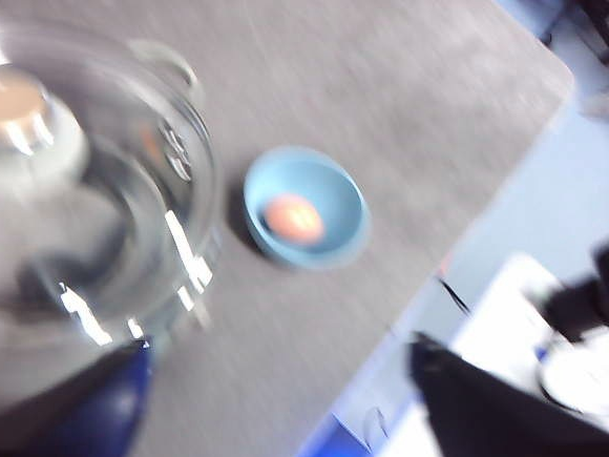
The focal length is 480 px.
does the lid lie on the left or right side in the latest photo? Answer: Left
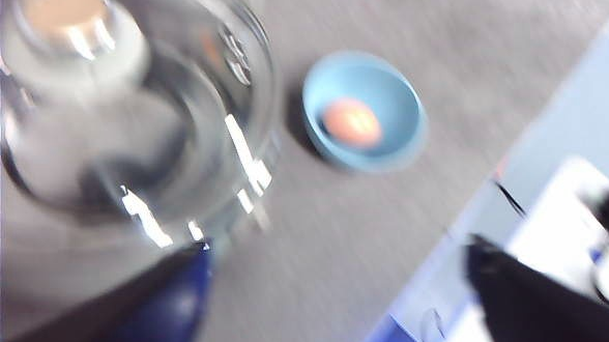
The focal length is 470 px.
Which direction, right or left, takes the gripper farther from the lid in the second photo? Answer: Right
